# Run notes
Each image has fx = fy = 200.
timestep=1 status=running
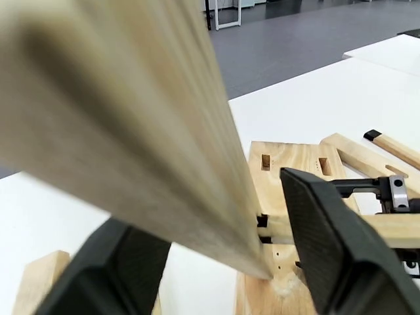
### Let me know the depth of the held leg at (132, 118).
1.4 inches

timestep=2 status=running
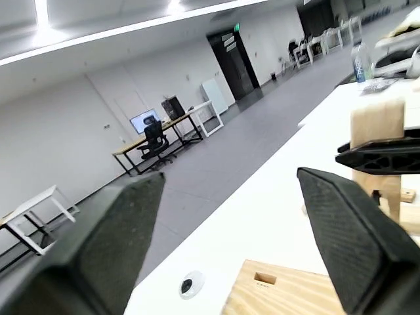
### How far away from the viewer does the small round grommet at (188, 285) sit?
15.5 inches

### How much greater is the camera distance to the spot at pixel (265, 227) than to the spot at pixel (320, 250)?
14.1 inches

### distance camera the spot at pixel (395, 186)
8.1 inches

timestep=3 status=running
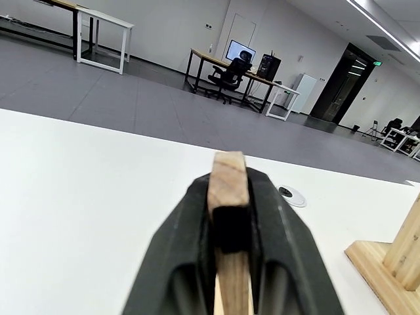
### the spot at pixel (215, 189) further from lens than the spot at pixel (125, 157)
Nope

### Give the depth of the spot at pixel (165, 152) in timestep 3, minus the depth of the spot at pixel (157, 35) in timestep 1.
14.7 inches

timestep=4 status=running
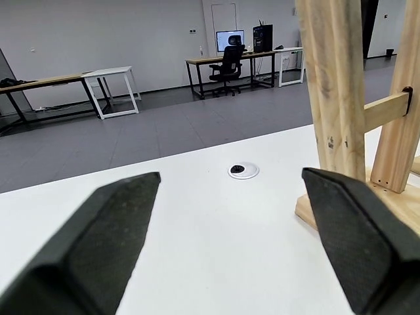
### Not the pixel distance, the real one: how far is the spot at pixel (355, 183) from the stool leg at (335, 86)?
5.3 inches

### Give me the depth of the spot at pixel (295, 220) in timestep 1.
3.2 inches

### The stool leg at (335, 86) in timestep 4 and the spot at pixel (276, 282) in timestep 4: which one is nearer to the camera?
The stool leg at (335, 86) in timestep 4

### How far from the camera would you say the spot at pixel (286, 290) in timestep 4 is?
8.2 inches

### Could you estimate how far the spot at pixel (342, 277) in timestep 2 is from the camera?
2.5 inches

